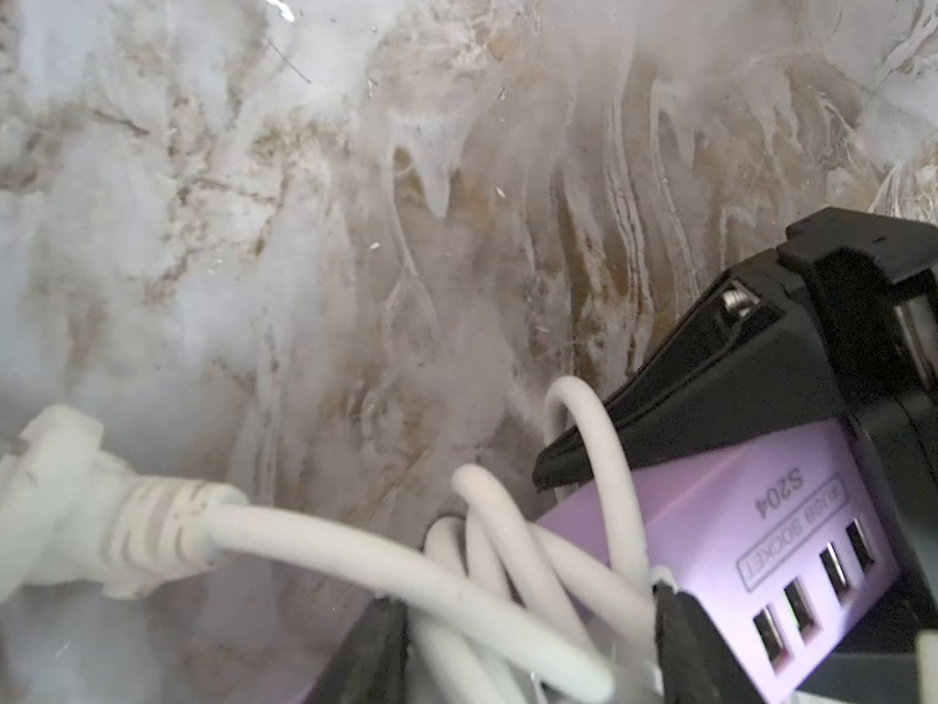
**I need the approach-axis distance from the fingertips to the white plug at (x=39, y=519). In centimeters, please. Tell me briefly.**
1.2 centimetres from the fingertips.

**the move, not forward, that aims the claw at the white plug at (x=39, y=519), in centimeters? Answer in a sentence.**
Slide 8.5 centimetres left and 1.0 centimetres up.

